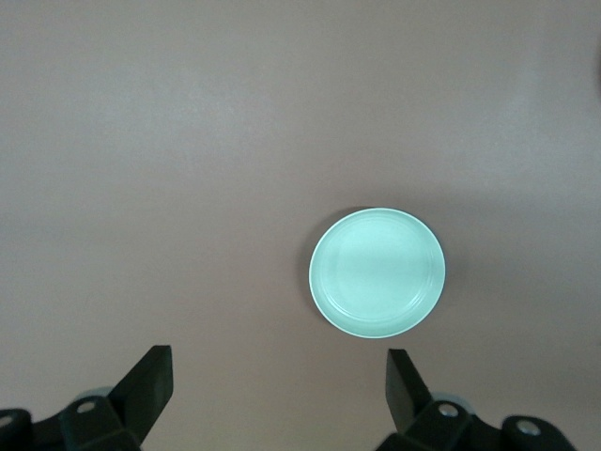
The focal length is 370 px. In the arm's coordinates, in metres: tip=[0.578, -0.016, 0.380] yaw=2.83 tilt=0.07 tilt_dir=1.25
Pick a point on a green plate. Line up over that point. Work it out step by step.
Green plate: at (377, 270)
Going straight down, the gripper lands at: (296, 229)
Gap right in the image ~ 0.120 m
Gap up in the image ~ -0.065 m
Image right, in the arm's axes = (cos(yaw), sin(yaw)) = (cos(2.83), sin(2.83)) = (-0.952, 0.307)
Image up, in the arm's axes = (-sin(yaw), cos(yaw)) = (-0.307, -0.952)
Move = gap right * image right + gap up * image up = 0.120 * (-0.952, 0.307) + (-0.065) * (-0.307, -0.952) = (-0.094, 0.099) m
Target = tip + move = (0.578, -0.016) + (-0.094, 0.099) = (0.484, 0.083) m
Length of the move = sqrt((-0.094)**2 + 0.099**2) = 0.137 m
Lined up already (within 0.02 m)? 0.137 >= 0.02, so no
